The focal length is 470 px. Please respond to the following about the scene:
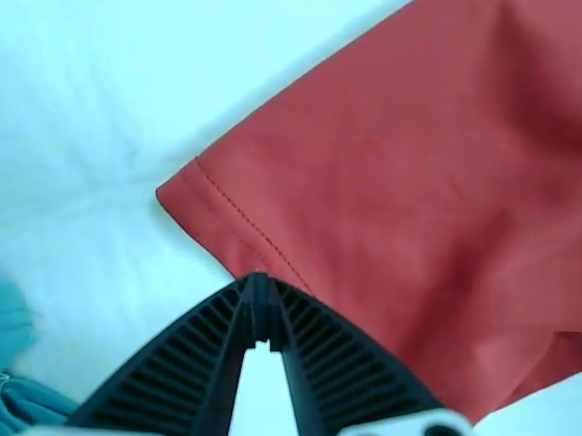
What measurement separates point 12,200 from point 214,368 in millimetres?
126

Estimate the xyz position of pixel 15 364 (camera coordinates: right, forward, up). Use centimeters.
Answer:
(-11.5, 19.9, -6.1)

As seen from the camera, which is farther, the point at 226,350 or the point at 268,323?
the point at 268,323

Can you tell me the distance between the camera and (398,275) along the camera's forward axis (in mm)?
178

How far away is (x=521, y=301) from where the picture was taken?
17.2 cm

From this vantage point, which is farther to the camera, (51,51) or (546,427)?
(546,427)

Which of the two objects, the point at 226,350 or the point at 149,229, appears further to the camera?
the point at 149,229

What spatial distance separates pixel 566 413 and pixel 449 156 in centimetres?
11.9

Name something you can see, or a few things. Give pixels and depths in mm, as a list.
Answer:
- red shirt (433, 179): 167 mm

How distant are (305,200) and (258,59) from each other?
0.167ft

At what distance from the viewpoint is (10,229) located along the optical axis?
0.182 meters

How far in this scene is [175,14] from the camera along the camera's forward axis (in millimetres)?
157

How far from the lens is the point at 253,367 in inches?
7.64

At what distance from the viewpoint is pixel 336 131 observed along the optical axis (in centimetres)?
16.3

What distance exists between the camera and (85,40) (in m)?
0.161

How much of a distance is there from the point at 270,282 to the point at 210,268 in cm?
6.0

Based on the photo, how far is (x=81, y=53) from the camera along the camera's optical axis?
0.532 feet

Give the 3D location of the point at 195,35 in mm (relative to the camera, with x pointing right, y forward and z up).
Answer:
(-32, 158, 61)
